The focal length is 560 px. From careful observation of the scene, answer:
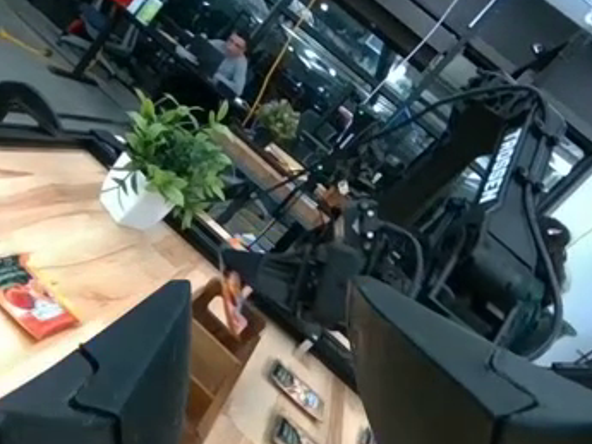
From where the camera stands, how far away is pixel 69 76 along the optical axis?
3.691 m

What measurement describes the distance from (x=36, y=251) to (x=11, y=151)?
0.595 ft

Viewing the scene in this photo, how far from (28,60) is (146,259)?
374.0 centimetres

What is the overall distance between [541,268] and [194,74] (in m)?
3.265

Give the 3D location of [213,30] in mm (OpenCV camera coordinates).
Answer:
(-550, -1273, 3617)

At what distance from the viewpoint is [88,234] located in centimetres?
56.3

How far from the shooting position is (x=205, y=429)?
1.174 ft

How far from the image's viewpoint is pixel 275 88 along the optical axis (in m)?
3.724

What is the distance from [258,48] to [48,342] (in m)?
3.517

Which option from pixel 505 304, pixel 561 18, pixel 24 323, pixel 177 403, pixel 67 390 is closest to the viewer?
pixel 67 390

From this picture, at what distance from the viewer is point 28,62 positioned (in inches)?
145.06

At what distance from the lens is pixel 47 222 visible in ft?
1.693

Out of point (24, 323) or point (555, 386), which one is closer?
point (555, 386)

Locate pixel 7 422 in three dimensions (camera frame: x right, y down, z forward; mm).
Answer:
(-19, 13, 34)

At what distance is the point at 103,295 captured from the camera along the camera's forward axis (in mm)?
486

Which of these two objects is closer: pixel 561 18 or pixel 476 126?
pixel 476 126

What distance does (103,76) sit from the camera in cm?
359.0

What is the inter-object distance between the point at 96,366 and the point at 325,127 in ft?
12.380

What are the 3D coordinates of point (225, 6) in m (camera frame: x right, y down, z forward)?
(-0.469, -1.426, 3.604)

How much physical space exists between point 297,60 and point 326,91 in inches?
11.11

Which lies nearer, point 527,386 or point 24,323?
point 527,386

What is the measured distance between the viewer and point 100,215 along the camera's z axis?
0.625 m

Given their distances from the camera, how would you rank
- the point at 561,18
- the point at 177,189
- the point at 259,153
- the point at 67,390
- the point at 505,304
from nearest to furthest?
the point at 67,390, the point at 505,304, the point at 177,189, the point at 259,153, the point at 561,18
